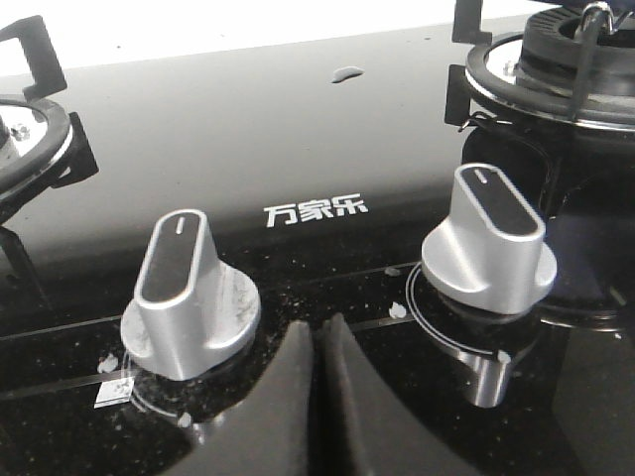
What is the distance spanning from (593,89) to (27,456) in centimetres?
31.5

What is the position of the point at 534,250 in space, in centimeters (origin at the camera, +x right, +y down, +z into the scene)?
(6.2, 0.9, 14.1)

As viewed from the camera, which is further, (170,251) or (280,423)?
(170,251)

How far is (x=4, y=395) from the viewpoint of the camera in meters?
0.157

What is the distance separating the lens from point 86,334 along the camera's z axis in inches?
6.92

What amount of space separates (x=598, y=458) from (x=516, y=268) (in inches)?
2.07

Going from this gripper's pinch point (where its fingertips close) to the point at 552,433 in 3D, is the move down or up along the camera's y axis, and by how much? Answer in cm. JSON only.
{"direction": "down", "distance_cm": 2.5}

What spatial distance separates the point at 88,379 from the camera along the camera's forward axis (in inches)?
6.27

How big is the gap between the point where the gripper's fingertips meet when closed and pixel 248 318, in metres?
0.040

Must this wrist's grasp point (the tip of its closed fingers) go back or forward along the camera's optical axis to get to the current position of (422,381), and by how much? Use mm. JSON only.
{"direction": "forward", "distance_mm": 33}

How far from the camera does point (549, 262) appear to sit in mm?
156

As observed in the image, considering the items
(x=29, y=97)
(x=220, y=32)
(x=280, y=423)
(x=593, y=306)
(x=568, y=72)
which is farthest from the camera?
(x=220, y=32)

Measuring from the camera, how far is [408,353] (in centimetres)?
15.8

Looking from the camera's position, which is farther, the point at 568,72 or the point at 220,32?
the point at 220,32

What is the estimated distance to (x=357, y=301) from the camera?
179 millimetres

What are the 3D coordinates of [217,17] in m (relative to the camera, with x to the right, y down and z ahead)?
(-0.106, -0.212, 0.520)

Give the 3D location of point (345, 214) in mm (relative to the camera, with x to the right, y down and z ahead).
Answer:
(13, -2, 226)

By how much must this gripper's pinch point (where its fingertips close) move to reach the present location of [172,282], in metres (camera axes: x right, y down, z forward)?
(-0.039, -0.016, 0.017)

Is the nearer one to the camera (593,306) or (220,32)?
(593,306)

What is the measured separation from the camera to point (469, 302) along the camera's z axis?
156mm

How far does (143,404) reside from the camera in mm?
150

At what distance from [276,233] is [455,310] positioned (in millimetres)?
87

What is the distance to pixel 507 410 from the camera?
0.461 feet

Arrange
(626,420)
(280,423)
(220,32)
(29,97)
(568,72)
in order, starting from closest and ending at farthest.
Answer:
1. (280,423)
2. (626,420)
3. (568,72)
4. (29,97)
5. (220,32)

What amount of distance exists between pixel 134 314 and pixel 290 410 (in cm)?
9.2

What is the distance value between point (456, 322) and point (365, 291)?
0.035 metres

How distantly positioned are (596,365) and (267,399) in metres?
0.119
